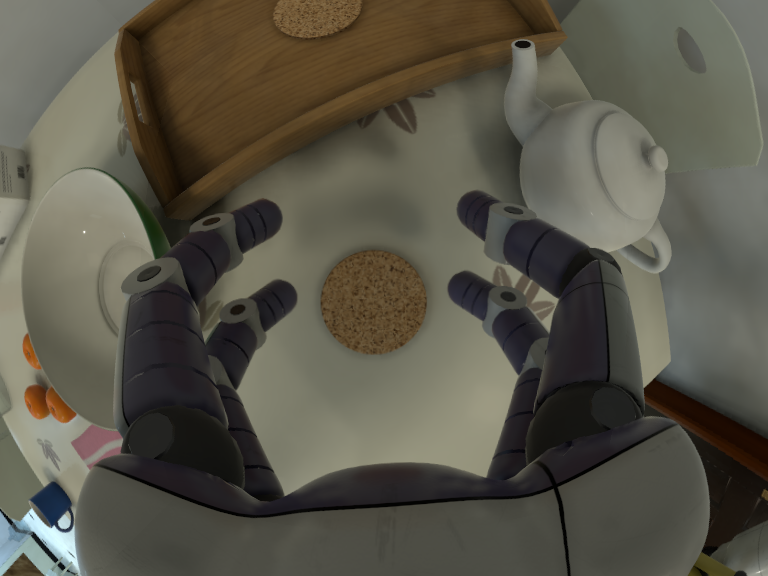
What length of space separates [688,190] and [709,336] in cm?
46.4

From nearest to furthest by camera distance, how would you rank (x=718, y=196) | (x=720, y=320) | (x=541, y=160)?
(x=541, y=160) → (x=718, y=196) → (x=720, y=320)

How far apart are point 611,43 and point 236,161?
657mm

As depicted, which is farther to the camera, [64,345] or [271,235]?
[64,345]

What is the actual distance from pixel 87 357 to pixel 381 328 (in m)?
0.355

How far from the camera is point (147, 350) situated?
6.4cm

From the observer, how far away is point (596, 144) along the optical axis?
0.548 ft

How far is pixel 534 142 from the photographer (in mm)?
214

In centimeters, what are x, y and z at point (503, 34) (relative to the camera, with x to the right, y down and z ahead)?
(13.7, -29.0, 25.3)

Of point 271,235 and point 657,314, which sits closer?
point 271,235

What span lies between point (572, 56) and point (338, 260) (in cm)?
65.5

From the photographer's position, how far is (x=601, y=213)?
18.4 centimetres

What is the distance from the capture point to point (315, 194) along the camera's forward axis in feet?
0.914

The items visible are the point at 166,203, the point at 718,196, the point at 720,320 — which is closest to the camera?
the point at 166,203

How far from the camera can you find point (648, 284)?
0.308 metres

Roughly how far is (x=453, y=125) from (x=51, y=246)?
0.466 meters

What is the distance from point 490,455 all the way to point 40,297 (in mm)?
575

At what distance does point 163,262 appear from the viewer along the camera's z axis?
0.351 ft

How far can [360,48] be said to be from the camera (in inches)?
9.91

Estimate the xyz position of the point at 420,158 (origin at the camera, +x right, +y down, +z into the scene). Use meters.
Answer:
(0.035, -0.124, 0.279)

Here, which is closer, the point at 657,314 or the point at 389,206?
the point at 389,206

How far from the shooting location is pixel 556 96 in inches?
10.78

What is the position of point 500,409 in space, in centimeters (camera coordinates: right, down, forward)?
(13.2, 13.7, 31.6)
